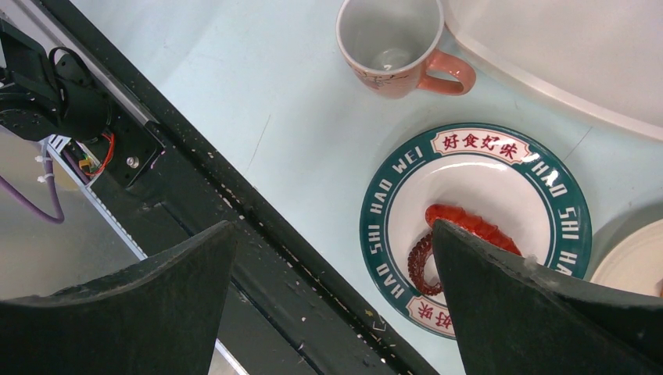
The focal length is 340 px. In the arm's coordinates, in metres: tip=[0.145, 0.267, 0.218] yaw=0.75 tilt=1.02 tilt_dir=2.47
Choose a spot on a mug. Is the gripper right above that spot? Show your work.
Mug: pixel (388, 39)
Spot straight below the gripper: (380, 227)
Error right in the picture ≈ 0.013 m
Error up in the picture ≈ 0.184 m
Picture right, in the arm's axes = (cos(yaw), sin(yaw)) = (cos(0.75), sin(0.75)) = (0.732, 0.682)
Picture up, in the arm's axes = (-sin(yaw), cos(yaw)) = (-0.682, 0.732)
Move = error right × picture right + error up × picture up = 0.013 × (0.732, 0.682) + 0.184 × (-0.682, 0.732) = (-0.116, 0.144) m
Target = tip + move = (0.145, 0.267) + (-0.116, 0.144) = (0.029, 0.411) m
Distance to move = √((-0.116)² + 0.144²) = 0.185 m
Lined up (within 0.02 m)? 0.185 ≥ 0.02, so no
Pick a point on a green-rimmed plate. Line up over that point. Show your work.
Green-rimmed plate: pixel (375, 212)
Spot straight below the gripper: (380, 227)
Error right in the picture ≈ -0.003 m
Error up in the picture ≈ 0.015 m
Picture right, in the arm's axes = (cos(yaw), sin(yaw)) = (cos(0.75), sin(0.75)) = (0.732, 0.682)
Picture up, in the arm's axes = (-sin(yaw), cos(yaw)) = (-0.682, 0.732)
Move = error right × picture right + error up × picture up = -0.003 × (0.732, 0.682) + 0.015 × (-0.682, 0.732) = (-0.012, 0.009) m
Target = tip + move = (0.145, 0.267) + (-0.012, 0.009) = (0.133, 0.276) m
Distance to move = √((-0.012)² + 0.009²) = 0.015 m
Lined up already (within 0.02 m)? 0.015 < 0.02, so yes
